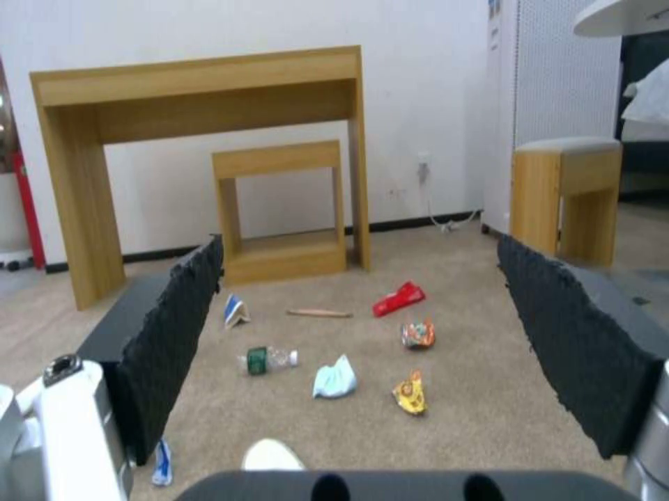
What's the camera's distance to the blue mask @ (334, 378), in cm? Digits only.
88.2
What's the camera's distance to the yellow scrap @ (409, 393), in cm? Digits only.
82.3
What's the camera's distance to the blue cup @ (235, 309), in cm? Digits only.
124.8
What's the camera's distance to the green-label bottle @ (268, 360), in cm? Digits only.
99.2
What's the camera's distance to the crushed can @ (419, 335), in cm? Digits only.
101.8
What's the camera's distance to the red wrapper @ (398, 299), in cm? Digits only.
126.3
